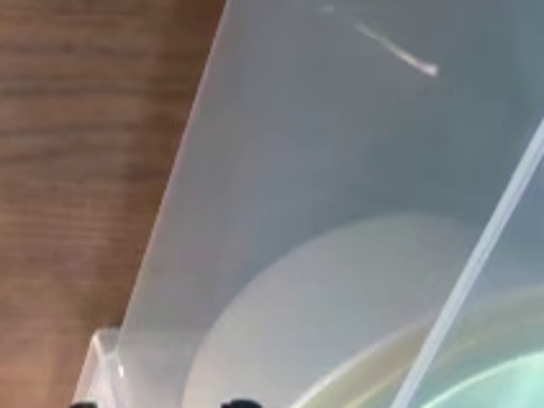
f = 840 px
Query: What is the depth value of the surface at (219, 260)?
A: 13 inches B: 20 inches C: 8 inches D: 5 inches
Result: C: 8 inches
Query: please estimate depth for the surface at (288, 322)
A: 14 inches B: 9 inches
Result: B: 9 inches
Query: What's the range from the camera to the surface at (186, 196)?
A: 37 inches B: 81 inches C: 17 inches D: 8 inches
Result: D: 8 inches
